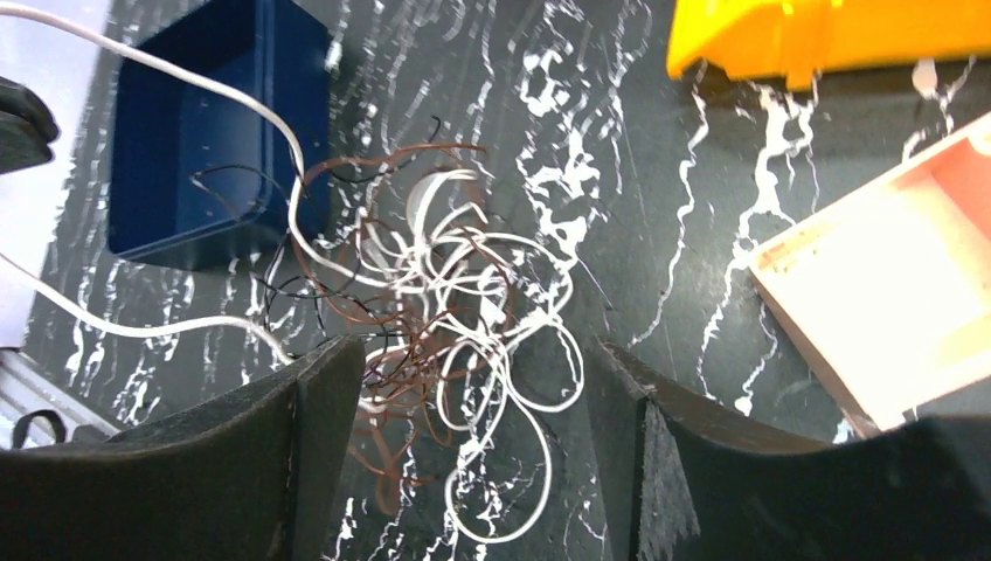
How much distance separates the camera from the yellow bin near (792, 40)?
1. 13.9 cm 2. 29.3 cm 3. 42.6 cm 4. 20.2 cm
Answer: 4. 20.2 cm
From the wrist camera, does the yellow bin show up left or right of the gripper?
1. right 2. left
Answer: 1. right
